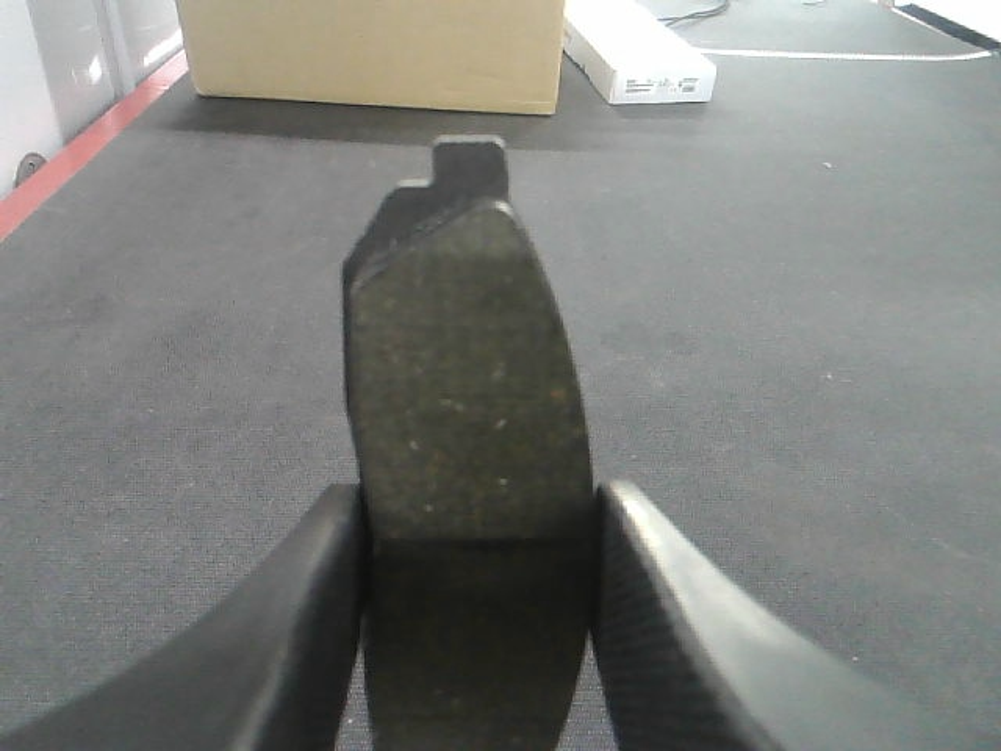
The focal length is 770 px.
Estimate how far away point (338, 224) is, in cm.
69.3
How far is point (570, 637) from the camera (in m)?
0.120
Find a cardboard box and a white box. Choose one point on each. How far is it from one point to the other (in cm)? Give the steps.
Cardboard box: at (480, 55), depth ~ 91.5 cm
White box: at (631, 55), depth ~ 102.0 cm
Difference in the image plane ~ 20.1 cm
Depth difference = 102.0 - 91.5 = 10.5 cm
Straight-line distance = sqrt(difference in the image plane**2 + depth difference**2) = sqrt(20.1**2 + 10.5**2) = 22.7 cm
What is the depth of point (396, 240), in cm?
10.8
